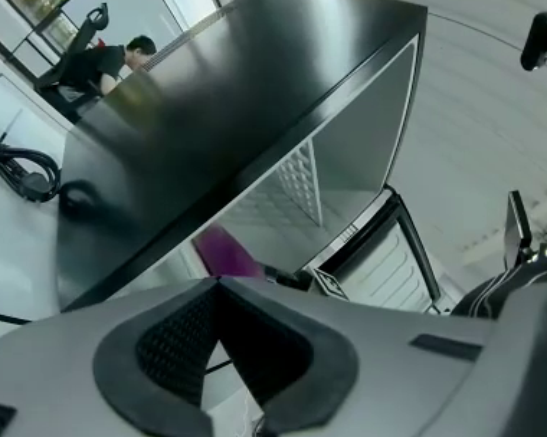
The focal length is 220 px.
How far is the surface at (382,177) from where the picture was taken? Roughly 465 mm.
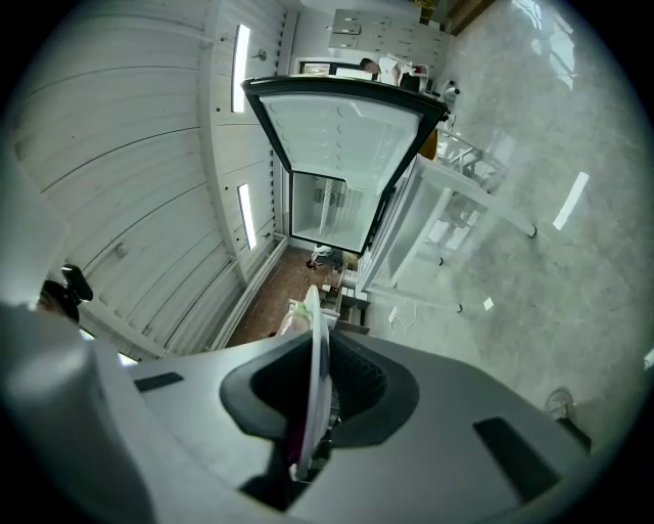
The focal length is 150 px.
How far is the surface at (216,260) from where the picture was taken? Roughly 2437 mm.
